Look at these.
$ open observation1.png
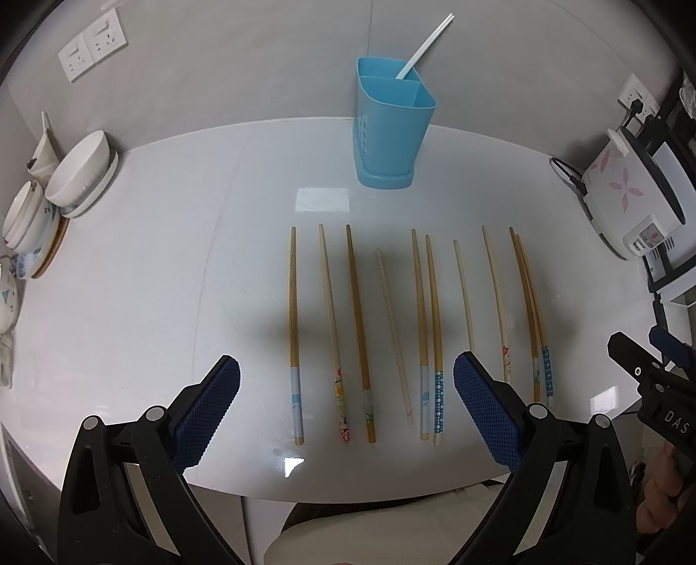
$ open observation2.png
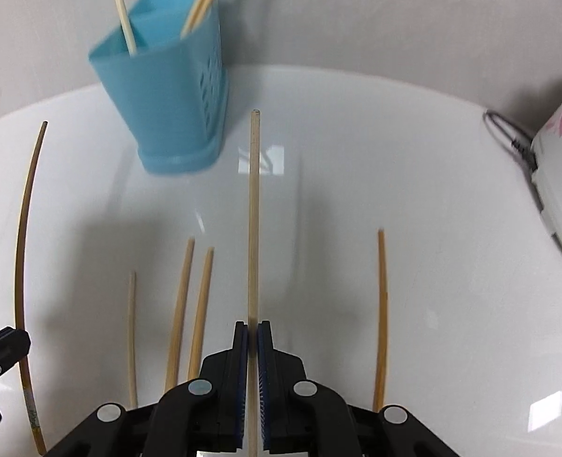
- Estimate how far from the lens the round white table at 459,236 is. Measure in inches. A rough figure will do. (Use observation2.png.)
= 10
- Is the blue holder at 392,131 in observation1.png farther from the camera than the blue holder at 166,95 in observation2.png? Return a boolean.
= True
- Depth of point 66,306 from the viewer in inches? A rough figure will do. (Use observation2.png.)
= 8
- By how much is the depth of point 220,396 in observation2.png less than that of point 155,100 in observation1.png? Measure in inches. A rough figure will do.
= 9
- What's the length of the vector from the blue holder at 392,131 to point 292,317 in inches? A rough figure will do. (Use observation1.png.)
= 9
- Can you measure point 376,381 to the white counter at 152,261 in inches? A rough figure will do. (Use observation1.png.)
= 12
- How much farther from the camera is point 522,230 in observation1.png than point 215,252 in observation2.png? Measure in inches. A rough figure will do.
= 4
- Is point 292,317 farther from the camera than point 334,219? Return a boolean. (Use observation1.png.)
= False
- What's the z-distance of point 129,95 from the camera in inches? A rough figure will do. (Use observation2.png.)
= 7
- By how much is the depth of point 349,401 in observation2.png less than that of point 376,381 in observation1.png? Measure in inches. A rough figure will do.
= 3
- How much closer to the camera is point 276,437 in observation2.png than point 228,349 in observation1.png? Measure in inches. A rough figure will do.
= 8
